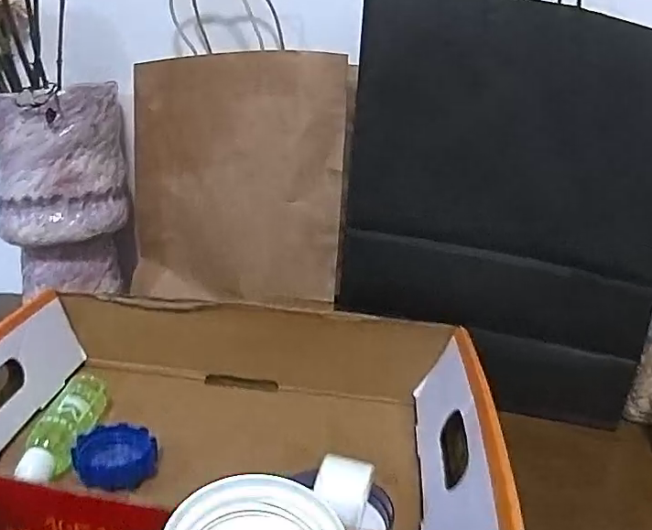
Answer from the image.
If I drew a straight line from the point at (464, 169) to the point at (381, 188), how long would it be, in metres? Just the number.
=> 0.063
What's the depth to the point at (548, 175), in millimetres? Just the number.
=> 389
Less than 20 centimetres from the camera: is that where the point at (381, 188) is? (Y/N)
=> N
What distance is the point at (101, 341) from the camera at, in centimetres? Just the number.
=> 43.2
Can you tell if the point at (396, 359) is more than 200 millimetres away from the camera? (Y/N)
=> Y
